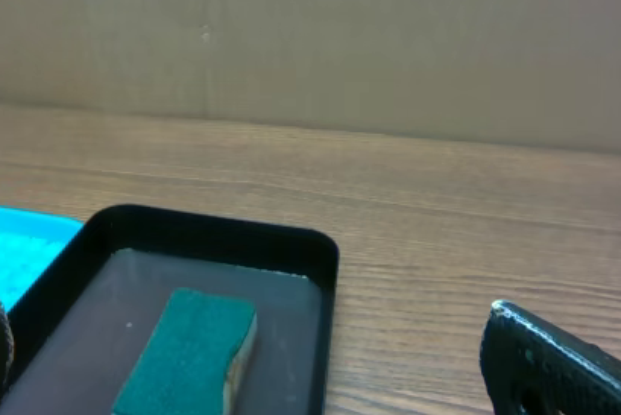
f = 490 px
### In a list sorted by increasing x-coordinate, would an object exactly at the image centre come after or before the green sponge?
After

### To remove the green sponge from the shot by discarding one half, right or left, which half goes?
Left

